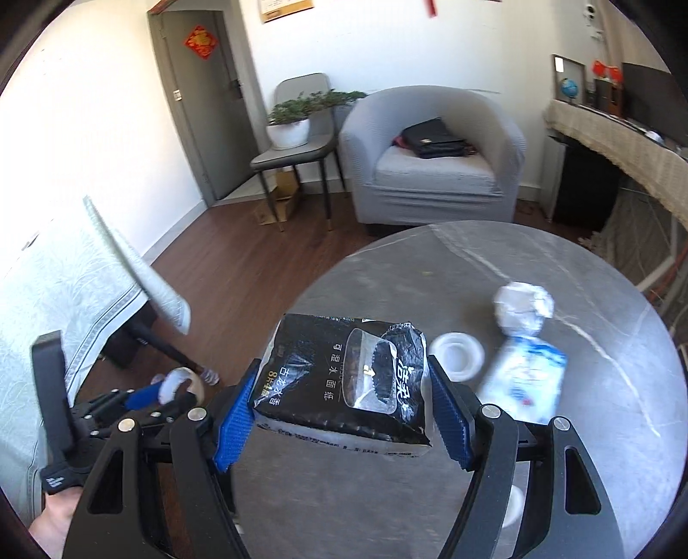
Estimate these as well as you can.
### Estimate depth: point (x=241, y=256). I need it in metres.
1.34

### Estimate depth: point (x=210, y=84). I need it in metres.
1.61

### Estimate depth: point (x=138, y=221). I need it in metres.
1.44

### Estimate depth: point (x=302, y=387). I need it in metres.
0.10

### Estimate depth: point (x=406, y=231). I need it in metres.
0.32

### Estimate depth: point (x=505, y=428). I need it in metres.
0.06

